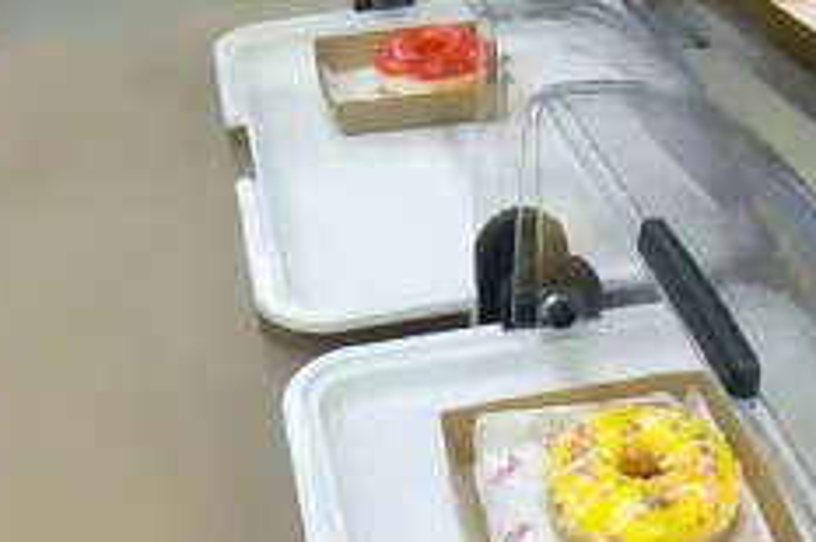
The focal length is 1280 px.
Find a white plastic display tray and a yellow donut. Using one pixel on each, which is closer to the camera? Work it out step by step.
White plastic display tray: at (355, 222), depth: about 83.8 cm
Yellow donut: at (646, 484), depth: about 57.5 cm
Comparison: 57.5 < 83.8
Closer: yellow donut
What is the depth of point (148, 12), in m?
3.327
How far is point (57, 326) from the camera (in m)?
0.797
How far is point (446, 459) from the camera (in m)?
0.629
